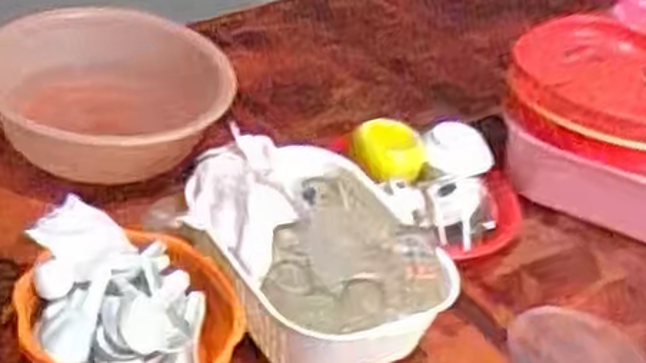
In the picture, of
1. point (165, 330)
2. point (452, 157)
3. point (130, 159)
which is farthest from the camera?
point (452, 157)

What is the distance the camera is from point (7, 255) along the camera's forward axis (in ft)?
3.406

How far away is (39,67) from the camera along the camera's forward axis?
1345 millimetres

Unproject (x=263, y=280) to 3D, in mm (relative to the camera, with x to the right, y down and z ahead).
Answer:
(-63, 104, 1034)

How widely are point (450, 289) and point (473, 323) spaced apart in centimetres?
15.1

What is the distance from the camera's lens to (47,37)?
4.300ft

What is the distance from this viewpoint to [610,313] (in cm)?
121.0

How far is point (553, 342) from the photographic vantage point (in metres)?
1.150

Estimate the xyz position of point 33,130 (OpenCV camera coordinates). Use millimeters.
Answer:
(-346, -60, 1138)

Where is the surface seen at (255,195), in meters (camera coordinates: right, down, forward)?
(-0.074, 0.015, 1.059)

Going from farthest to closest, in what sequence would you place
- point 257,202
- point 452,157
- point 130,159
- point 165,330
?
point 452,157, point 130,159, point 257,202, point 165,330

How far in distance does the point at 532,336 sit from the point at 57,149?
0.588 metres

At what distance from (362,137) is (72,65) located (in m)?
0.431

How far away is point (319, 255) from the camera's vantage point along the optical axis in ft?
3.440

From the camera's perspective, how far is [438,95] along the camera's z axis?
155.9 cm

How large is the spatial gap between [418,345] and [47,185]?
0.482 m

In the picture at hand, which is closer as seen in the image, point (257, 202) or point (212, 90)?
point (257, 202)

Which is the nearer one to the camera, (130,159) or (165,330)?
(165,330)

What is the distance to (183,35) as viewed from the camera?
134.4 cm

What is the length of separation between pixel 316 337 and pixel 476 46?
85.2 cm

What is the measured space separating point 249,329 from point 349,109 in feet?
1.874

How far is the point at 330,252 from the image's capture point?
3.447 ft

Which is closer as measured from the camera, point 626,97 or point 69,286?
point 69,286
